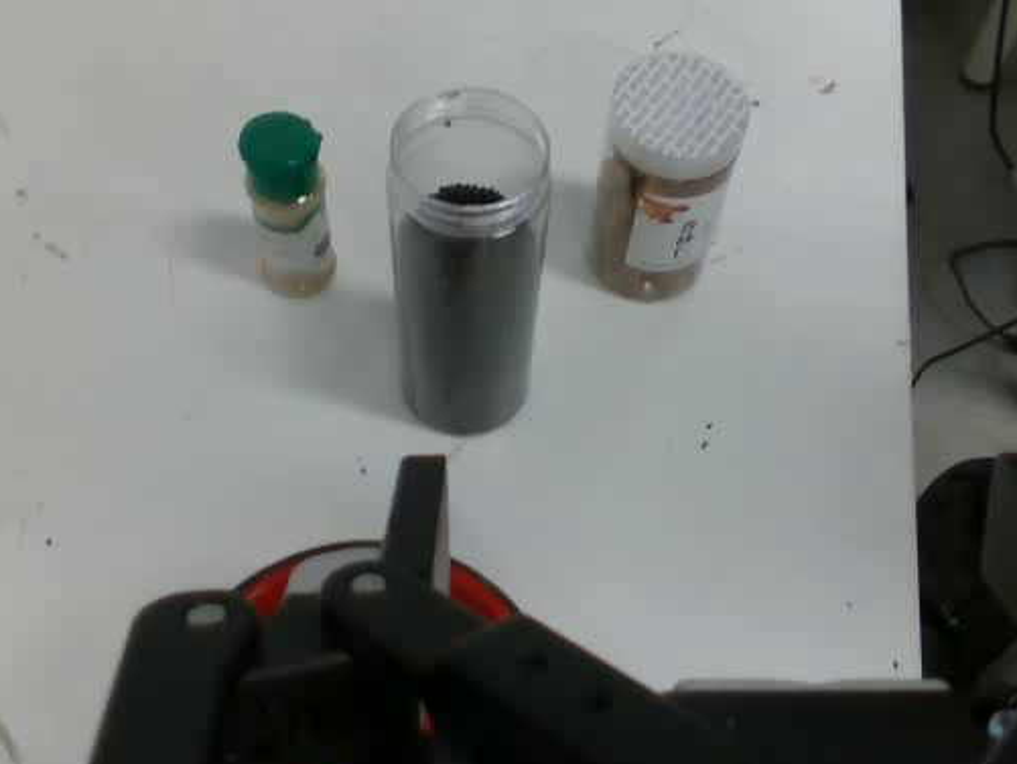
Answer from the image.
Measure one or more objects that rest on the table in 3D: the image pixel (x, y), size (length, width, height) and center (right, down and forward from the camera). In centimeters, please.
clear jar with black grains: [469, 179], [6.0, 5.9, 17.6], [-1.8, -4.0, 53.4] cm
spice jar with white lid: [679, 122], [6.3, 6.0, 11.6], [7.5, -9.5, 60.4] cm
small bottle with green cap: [285, 177], [3.6, 3.6, 10.1], [-10.5, -8.1, 59.7] cm

